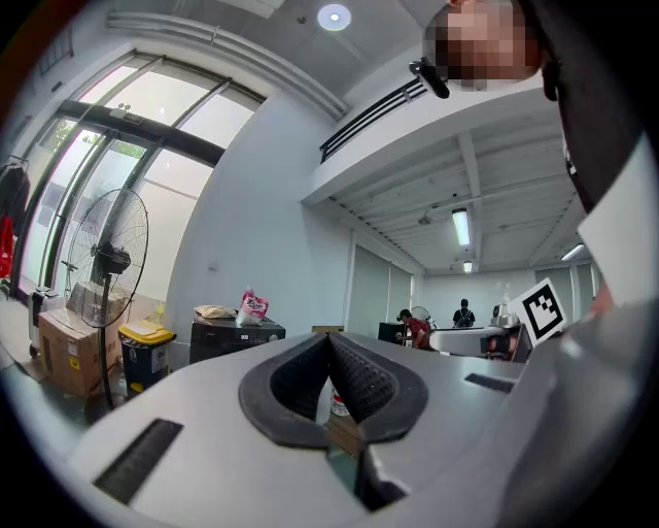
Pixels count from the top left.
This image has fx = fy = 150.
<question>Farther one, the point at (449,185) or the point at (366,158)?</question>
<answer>point at (449,185)</answer>
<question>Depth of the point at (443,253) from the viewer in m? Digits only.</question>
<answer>3.73</answer>
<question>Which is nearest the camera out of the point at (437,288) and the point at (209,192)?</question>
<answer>point at (209,192)</answer>
